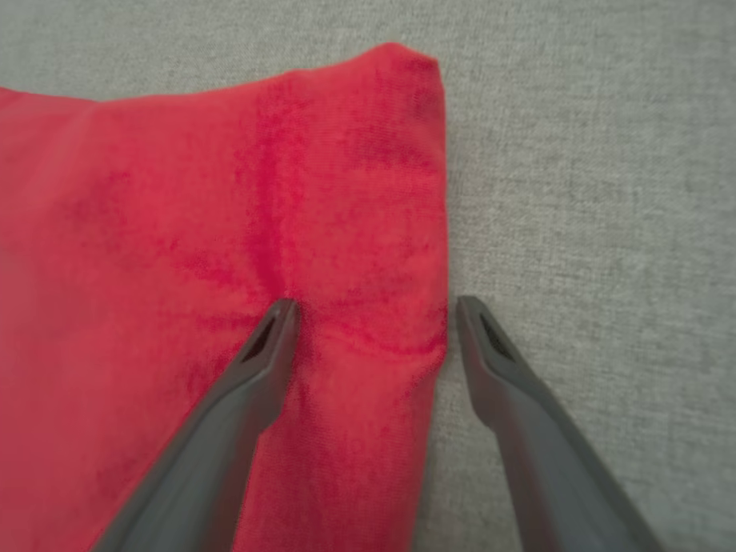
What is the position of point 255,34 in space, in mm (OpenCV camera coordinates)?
(-46, -98, 158)

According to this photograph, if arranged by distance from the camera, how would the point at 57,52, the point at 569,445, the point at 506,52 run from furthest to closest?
the point at 57,52 → the point at 506,52 → the point at 569,445

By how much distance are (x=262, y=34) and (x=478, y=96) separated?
94mm

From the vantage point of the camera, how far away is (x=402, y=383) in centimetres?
9.6

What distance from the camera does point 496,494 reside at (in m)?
0.09

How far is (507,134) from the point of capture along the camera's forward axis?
11.5 cm

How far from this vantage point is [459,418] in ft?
0.32

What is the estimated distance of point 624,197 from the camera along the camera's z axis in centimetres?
10.1

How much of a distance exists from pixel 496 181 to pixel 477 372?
5.5 centimetres

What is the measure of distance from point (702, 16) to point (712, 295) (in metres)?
0.09

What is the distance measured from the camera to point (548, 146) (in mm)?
110

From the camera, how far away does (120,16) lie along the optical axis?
192 millimetres

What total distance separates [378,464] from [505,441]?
3.2 centimetres

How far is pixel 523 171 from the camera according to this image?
110mm

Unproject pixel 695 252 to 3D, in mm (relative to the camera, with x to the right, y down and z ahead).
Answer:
(78, -6, 93)

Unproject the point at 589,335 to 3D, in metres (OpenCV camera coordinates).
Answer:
(0.052, 0.014, 0.094)

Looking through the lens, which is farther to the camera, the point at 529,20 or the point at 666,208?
the point at 529,20

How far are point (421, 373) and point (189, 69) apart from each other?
155mm

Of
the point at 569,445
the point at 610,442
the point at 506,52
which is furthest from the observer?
the point at 506,52

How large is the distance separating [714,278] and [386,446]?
8.6cm

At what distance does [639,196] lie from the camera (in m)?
0.10

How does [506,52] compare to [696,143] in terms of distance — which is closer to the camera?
[696,143]

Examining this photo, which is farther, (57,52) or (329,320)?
(57,52)
